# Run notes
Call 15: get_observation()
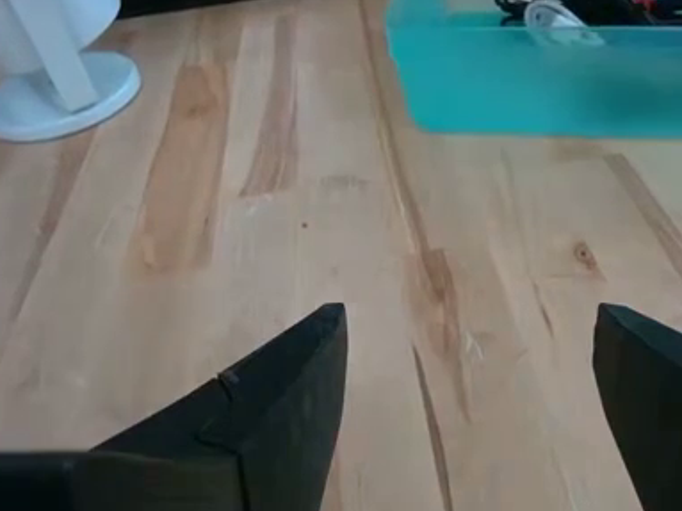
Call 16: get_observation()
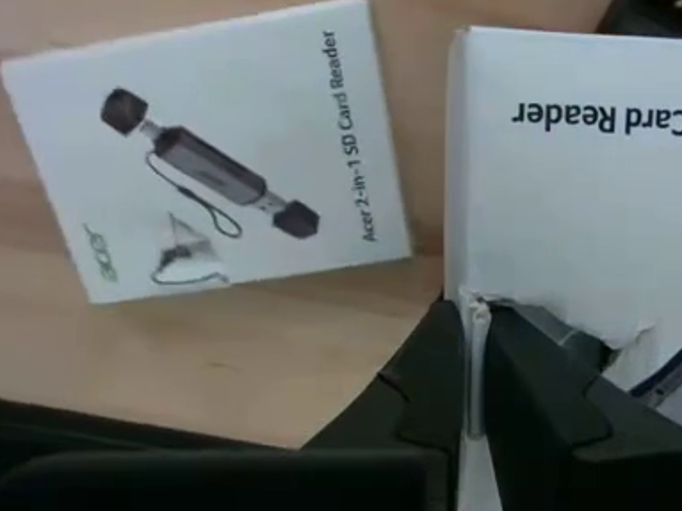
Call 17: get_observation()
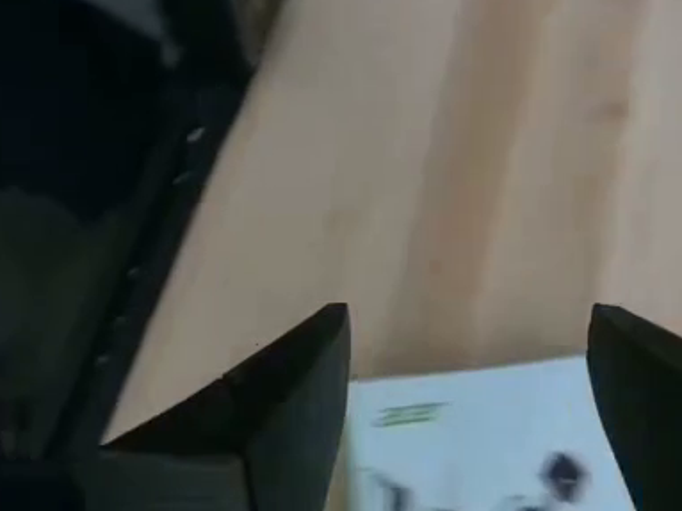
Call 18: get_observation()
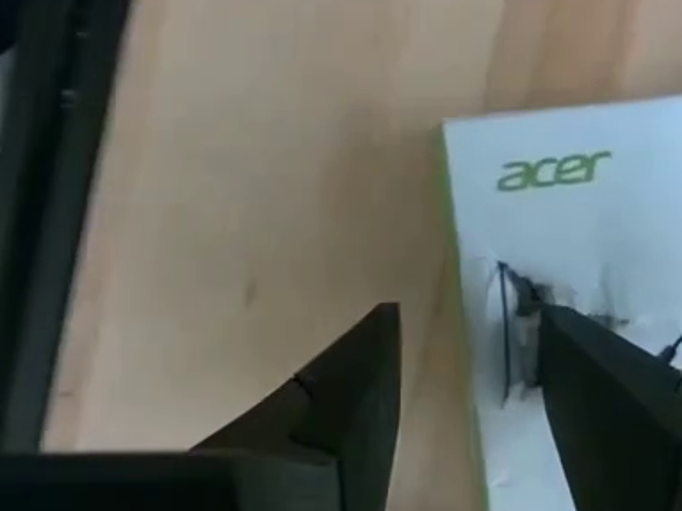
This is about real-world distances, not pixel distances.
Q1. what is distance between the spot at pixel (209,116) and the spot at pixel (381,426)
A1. 65 millimetres

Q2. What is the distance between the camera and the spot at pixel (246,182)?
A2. 112 millimetres

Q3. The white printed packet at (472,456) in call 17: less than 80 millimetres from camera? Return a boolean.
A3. false

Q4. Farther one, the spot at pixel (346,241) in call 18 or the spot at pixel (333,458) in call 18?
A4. the spot at pixel (346,241) in call 18

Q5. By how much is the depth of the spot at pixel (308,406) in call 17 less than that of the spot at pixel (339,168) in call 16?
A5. 106 millimetres

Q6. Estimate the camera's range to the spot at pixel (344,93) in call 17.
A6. 205 millimetres

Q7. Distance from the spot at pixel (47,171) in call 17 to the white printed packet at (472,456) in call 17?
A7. 153 millimetres

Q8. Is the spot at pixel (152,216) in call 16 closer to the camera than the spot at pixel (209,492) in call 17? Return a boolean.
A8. false

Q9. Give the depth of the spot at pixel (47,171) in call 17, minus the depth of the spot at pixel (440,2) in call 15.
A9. -223 millimetres

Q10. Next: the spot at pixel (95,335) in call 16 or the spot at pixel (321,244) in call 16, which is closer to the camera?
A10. the spot at pixel (321,244) in call 16

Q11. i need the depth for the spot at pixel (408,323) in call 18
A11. 111 millimetres

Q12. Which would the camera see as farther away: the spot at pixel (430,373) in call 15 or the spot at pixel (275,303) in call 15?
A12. the spot at pixel (275,303) in call 15

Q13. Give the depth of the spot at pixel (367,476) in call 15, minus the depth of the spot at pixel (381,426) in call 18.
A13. 116 millimetres

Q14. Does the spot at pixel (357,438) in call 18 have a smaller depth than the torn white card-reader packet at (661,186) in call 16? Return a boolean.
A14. true

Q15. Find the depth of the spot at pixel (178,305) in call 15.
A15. 269 millimetres

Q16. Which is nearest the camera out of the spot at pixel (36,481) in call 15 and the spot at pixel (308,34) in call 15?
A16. the spot at pixel (36,481) in call 15

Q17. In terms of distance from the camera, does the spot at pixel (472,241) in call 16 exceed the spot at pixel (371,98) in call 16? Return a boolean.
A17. false

